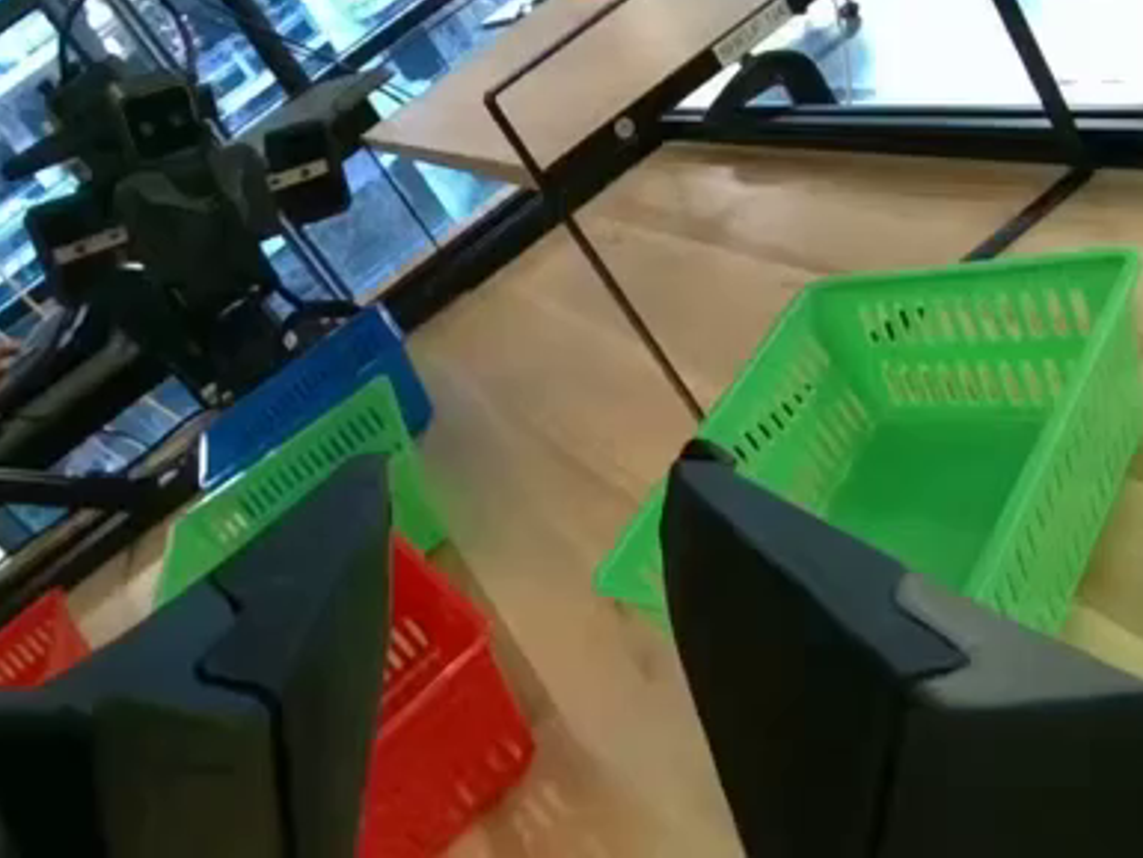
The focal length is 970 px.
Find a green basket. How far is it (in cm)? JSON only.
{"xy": [930, 411], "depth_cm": 34.6}
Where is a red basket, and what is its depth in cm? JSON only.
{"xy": [31, 651], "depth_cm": 58.8}
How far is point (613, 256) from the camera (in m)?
0.662
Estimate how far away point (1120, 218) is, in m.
0.379
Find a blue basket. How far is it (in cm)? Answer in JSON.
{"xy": [354, 354], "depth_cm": 66.5}
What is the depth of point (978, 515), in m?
0.302
